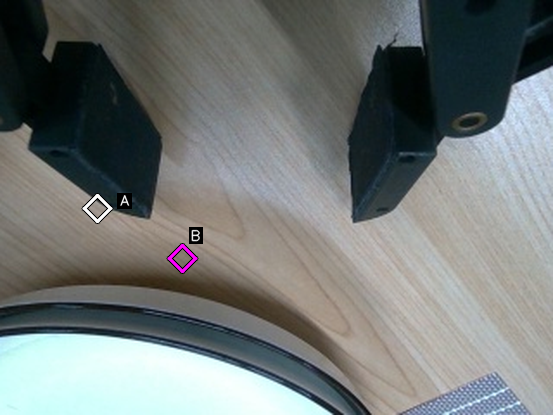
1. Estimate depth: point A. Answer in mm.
Roughly 121 millimetres.
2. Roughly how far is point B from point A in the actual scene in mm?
Roughly 31 millimetres.
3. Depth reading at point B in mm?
Roughly 130 millimetres.
